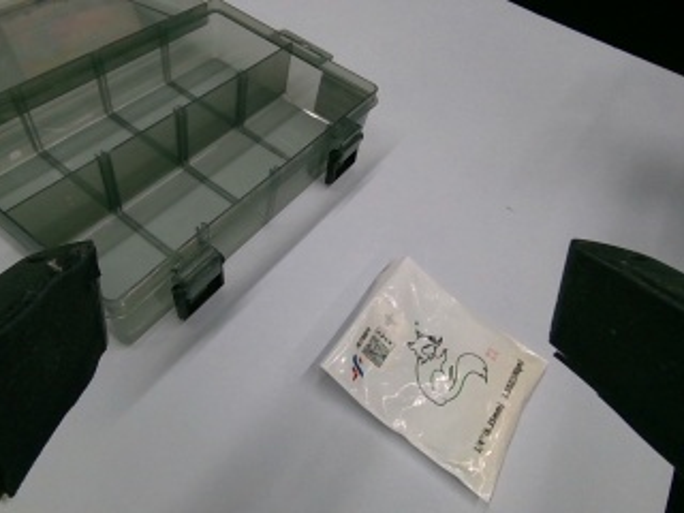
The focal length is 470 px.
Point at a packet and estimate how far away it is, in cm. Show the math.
Position in the image: (432, 370)
Opposite edges: (357, 312), (514, 431)
Size in the image = √((514 − 357)² + (431 − 312)²) = 197 px
True size ≈ 8.5 cm
Distance from the camera = focal length × true size ÷ size in the image = 470 × 8.5 ÷ 197 = 20.3 cm
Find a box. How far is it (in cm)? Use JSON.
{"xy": [135, 161], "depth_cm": 23.1}
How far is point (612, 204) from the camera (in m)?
0.31
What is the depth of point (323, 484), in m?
0.18
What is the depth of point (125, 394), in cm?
18.9
